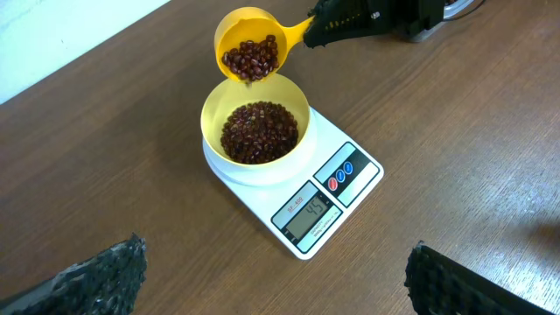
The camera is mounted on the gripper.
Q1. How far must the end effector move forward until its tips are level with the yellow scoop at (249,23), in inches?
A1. Around 7.2 in forward.

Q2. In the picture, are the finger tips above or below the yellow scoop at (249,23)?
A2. The finger tips appear below the yellow scoop at (249,23) in the picture.

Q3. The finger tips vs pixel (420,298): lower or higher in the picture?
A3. In the picture, the finger tips appear higher than pixel (420,298).

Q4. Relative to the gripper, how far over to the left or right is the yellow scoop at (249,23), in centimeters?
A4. I'd say 2.4 cm left.

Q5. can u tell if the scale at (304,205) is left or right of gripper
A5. I'd say right.

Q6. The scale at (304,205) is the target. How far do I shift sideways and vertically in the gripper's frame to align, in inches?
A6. The gripper should go 1.1 in right and 4.9 in down.

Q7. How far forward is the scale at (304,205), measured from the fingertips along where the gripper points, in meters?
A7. Still 0.204 m.

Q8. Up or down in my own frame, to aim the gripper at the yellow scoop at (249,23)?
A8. It's up.

